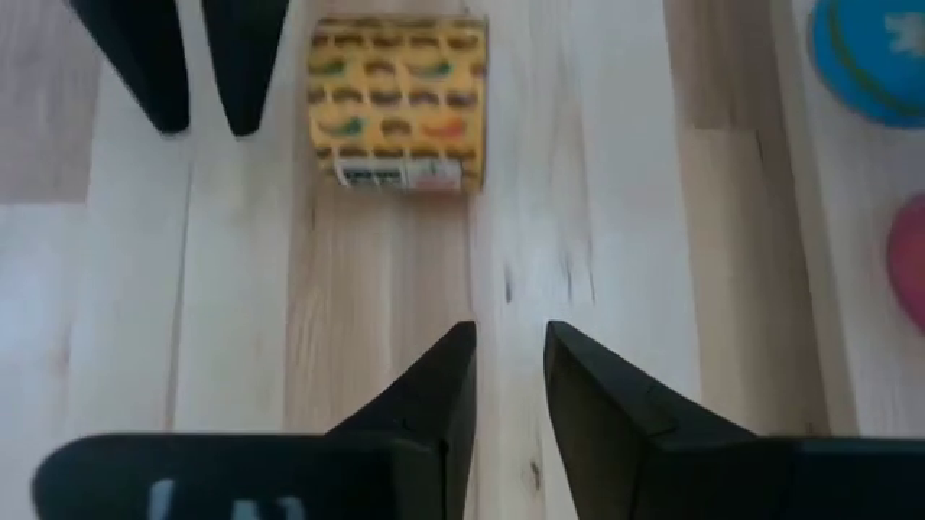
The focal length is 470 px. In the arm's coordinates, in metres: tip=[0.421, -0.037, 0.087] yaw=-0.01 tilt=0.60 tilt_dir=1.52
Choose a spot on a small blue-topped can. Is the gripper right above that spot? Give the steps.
Small blue-topped can: pixel (869, 31)
Spot straight below the gripper: (487, 360)
Error right in the picture ≈ 0.121 m
Error up in the picture ≈ 0.102 m
Picture right, in the arm's axes = (cos(yaw), sin(yaw)) = (cos(-0.01), sin(-0.01)) = (1.000, -0.010)
Picture up, in the arm's axes = (-sin(yaw), cos(yaw)) = (0.010, 1.000)
Move = error right × picture right + error up × picture up = 0.121 × (1.000, -0.010) + 0.102 × (0.010, 1.000) = (0.122, 0.101) m
New position = tip + move = (0.421, -0.037) + (0.122, 0.101) = (0.543, 0.064) m
Length of the move = √(0.122² + 0.101²) = 0.158 m
Lined up (within 0.02 m)? 0.158 ≥ 0.02, so no
